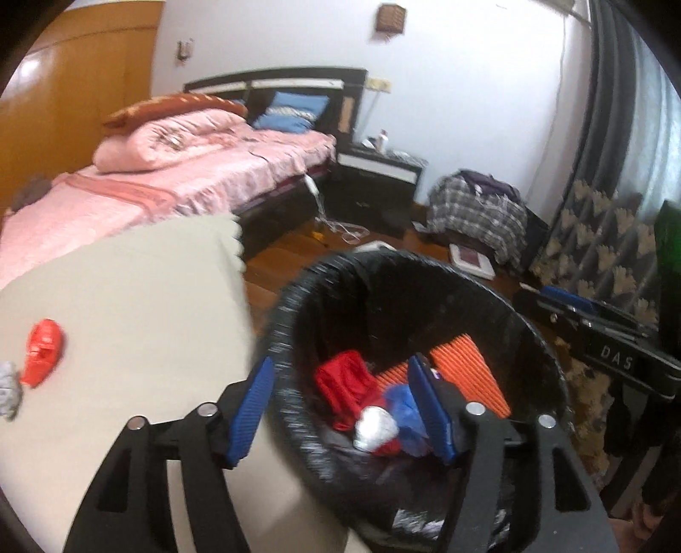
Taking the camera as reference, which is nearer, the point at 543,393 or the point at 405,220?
the point at 543,393

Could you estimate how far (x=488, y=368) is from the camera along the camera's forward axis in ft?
0.95

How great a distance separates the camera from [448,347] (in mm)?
317

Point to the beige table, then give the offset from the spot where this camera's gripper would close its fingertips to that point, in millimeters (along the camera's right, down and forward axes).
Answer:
[127,297], offset (-259, -25, 110)

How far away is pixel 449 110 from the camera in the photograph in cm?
127.5

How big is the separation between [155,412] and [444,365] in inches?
12.62

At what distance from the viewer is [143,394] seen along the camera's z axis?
0.542ft

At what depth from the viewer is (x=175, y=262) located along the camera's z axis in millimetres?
306

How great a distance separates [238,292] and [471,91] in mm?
1797

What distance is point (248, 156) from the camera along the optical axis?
3.444ft

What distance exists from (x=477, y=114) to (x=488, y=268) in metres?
1.01

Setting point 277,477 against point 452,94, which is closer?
point 277,477

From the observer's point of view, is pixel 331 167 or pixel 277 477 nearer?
pixel 277 477

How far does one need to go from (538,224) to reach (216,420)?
1.78 metres

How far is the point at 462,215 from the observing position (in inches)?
54.13

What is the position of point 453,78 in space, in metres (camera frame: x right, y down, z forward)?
(0.719, -1.353, 1.136)

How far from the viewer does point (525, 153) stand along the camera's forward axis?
4.008ft

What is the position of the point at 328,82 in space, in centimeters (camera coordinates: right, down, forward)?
(-8.3, -143.7, 138.6)

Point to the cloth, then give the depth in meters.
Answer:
[344, 383], 0.295 meters
